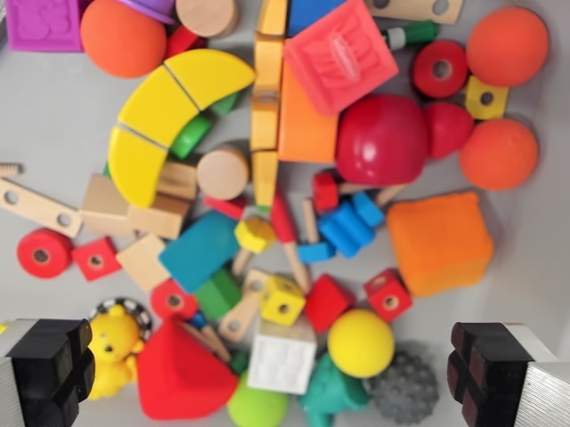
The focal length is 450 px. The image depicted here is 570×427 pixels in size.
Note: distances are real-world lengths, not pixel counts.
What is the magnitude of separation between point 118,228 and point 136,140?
117 millimetres

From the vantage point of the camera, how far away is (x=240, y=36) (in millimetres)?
384

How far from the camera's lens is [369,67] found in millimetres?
295

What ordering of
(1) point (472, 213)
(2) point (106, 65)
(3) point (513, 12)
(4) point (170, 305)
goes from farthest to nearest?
(4) point (170, 305)
(1) point (472, 213)
(3) point (513, 12)
(2) point (106, 65)

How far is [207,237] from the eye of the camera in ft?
1.341

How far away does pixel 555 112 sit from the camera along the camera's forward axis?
379mm

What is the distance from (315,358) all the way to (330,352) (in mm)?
43

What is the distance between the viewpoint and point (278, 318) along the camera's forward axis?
0.429m

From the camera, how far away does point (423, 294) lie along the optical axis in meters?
0.431

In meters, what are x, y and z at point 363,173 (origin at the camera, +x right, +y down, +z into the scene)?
(0.057, -0.033, 0.357)

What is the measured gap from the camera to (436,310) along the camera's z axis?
46.5 centimetres

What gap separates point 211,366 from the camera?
420mm

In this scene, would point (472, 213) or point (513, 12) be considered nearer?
point (513, 12)

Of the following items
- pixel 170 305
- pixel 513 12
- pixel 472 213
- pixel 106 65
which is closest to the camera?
pixel 106 65

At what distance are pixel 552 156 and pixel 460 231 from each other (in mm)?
96

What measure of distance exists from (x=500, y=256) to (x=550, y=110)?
14.1 cm

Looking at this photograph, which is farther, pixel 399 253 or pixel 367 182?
pixel 399 253

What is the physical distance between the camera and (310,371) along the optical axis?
1.392 ft

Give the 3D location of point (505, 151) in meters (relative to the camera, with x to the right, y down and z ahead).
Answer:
(0.173, -0.051, 0.367)

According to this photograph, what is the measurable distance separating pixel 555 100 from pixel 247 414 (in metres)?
0.392

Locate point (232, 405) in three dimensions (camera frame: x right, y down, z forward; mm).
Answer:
(-58, 184, 438)

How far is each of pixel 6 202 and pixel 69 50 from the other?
170 mm

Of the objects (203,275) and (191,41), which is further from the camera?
(203,275)
